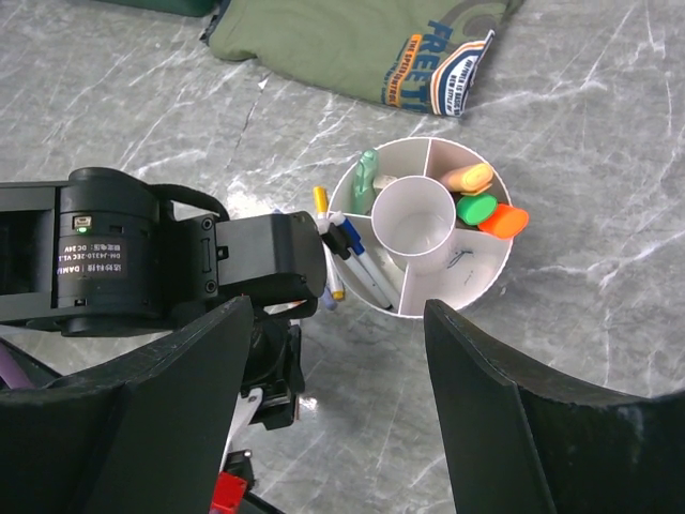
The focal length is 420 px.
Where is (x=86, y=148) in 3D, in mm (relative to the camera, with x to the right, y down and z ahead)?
(-353, -142, 557)

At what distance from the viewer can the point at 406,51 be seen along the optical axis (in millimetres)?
447

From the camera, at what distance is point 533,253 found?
401mm

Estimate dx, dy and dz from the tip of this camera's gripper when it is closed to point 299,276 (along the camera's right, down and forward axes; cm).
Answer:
(-2.4, -0.6, 9.3)

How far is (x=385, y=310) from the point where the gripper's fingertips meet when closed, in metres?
0.214

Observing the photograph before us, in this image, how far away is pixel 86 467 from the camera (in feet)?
0.200

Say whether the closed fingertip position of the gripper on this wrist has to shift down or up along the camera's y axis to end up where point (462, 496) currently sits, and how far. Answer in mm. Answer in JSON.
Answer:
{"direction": "down", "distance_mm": 38}

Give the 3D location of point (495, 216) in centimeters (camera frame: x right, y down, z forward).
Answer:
(10.3, -2.7, 29.9)

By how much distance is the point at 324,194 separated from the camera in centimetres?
45.8

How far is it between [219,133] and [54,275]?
1.165 feet

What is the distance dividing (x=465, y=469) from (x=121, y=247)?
0.188m

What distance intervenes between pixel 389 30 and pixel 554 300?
0.333 meters

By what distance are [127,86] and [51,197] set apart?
0.440 meters

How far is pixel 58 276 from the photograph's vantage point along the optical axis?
0.636 feet

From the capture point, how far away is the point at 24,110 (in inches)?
23.54

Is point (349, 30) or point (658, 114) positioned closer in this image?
point (658, 114)

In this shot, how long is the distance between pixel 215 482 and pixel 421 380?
0.314 m

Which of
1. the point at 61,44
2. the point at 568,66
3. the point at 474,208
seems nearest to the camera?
the point at 474,208

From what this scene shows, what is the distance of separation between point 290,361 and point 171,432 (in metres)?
0.263

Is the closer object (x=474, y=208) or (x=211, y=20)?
(x=474, y=208)

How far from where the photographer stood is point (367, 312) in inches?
16.80

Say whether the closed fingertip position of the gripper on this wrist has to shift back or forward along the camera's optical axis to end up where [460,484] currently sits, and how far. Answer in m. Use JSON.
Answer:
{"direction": "back", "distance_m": 0.050}

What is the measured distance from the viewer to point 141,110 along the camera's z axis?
546 millimetres

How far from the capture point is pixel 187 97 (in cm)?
53.3

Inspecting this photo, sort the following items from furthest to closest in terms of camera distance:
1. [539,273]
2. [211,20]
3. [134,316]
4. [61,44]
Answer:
[61,44]
[211,20]
[539,273]
[134,316]

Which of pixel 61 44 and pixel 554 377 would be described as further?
pixel 61 44

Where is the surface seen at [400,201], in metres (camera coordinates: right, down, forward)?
(0.043, -0.045, 0.358)
